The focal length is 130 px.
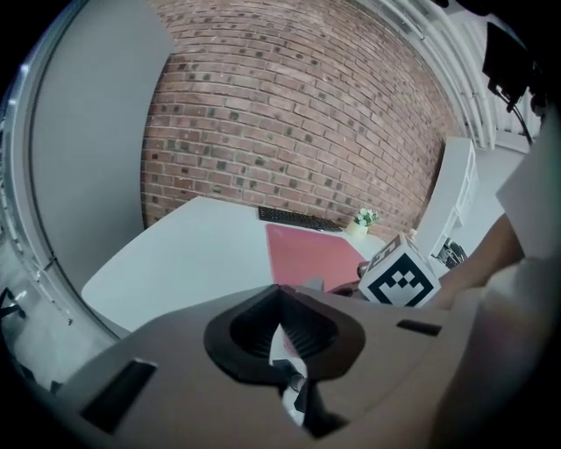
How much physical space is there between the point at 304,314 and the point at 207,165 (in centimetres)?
67.9

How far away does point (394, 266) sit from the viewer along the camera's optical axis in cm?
9.8

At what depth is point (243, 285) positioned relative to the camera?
0.24m

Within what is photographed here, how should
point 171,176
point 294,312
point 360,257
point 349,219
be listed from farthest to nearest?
point 349,219 → point 171,176 → point 360,257 → point 294,312

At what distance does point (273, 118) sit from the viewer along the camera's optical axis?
0.51 m

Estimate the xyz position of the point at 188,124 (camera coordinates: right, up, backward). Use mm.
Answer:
(-412, 451, -453)

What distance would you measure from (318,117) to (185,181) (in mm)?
727

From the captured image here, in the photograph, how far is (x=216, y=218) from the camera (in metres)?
0.44

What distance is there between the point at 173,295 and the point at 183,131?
0.67 m

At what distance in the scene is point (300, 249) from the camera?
16.32 inches

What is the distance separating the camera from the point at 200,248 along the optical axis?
0.29 metres

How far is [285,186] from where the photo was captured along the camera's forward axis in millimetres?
657

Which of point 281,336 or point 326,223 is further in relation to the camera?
point 326,223

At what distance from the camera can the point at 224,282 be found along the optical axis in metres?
0.23

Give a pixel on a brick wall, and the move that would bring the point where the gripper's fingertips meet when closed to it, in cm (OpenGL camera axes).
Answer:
(289, 115), offset (4.4, 54.8, -40.2)

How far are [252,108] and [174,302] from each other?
0.71m

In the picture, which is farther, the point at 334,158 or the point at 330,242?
the point at 334,158

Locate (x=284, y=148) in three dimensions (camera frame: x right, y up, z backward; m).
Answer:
(0.028, 0.348, -0.578)
